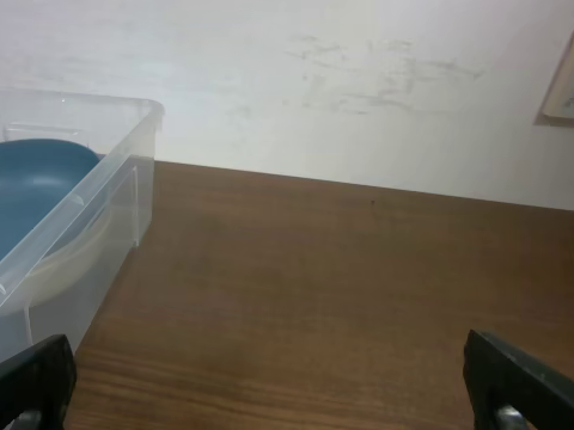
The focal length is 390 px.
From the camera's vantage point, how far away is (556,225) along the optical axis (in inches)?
22.99

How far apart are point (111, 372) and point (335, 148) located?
1.462ft

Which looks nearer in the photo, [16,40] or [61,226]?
[61,226]

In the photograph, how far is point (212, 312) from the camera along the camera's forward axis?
343 mm

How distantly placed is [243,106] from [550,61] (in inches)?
16.34

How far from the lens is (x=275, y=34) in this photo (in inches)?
21.05

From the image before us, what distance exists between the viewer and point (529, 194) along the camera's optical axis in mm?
623

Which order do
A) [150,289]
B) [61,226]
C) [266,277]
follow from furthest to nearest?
[266,277] > [150,289] > [61,226]

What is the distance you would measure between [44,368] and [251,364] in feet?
0.770

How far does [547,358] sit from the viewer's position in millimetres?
349

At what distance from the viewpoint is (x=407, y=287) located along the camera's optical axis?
41.1 centimetres

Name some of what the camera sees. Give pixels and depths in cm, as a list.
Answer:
- pale wall (360,83): 56.0 cm

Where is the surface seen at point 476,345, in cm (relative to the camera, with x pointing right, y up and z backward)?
(4.2, -2.9, -8.9)

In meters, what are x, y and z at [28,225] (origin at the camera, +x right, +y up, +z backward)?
(-0.254, -0.010, -0.361)

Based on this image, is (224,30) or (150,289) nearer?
(150,289)

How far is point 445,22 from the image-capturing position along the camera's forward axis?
512mm

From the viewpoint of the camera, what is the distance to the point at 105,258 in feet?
1.059

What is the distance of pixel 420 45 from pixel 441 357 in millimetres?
400
